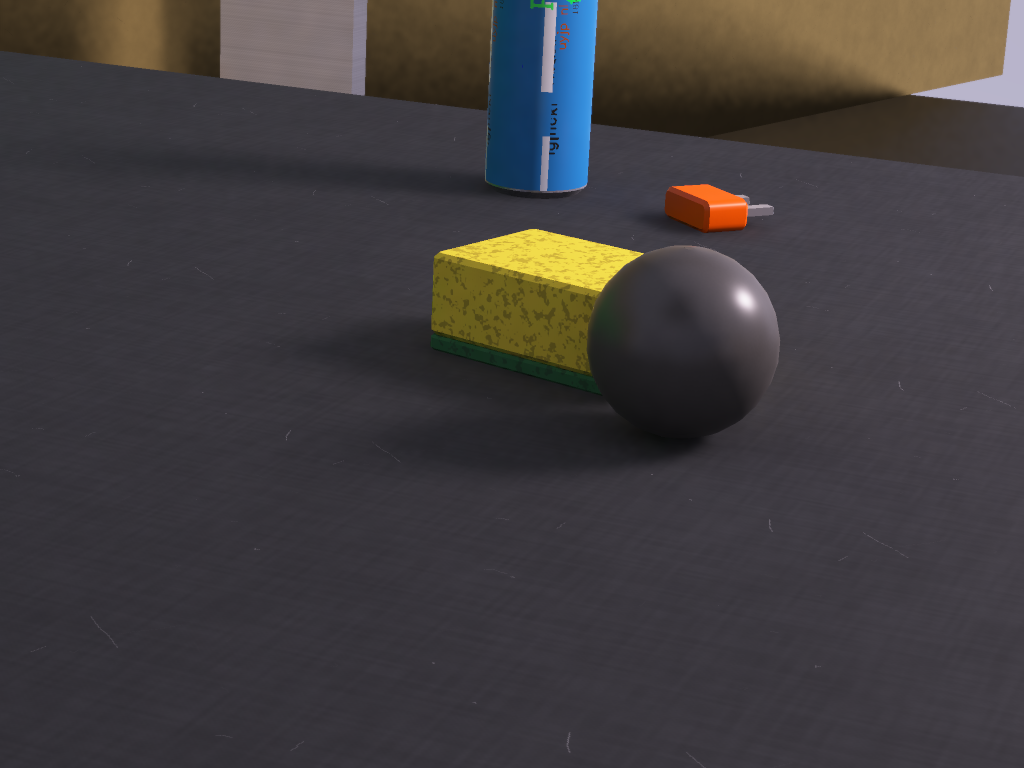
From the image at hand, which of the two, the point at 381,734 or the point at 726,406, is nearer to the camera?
the point at 381,734

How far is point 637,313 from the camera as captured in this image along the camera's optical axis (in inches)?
29.37

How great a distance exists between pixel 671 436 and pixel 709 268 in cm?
6.0

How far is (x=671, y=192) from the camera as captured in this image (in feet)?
3.609

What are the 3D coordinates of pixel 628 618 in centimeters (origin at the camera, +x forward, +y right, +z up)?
(62.4, 3.3, -6.5)

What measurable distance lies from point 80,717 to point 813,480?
28.7 cm

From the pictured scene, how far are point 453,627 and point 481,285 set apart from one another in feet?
0.837

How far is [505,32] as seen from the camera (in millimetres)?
1115

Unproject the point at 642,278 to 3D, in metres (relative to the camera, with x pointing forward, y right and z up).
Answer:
(0.752, 0.044, 0.036)

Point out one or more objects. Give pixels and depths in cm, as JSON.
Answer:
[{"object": "ball", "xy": [683, 342], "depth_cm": 74.0}]

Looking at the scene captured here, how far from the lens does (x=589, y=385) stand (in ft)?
2.698

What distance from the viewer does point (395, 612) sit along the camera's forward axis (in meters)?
0.620

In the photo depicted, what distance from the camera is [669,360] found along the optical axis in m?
0.741

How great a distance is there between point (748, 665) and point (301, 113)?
0.793 meters

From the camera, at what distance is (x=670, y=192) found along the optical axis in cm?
110.1

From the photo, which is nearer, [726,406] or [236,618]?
[236,618]

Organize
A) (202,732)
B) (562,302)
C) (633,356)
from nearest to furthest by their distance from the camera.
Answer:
(202,732) → (633,356) → (562,302)

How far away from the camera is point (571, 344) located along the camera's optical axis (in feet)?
2.702
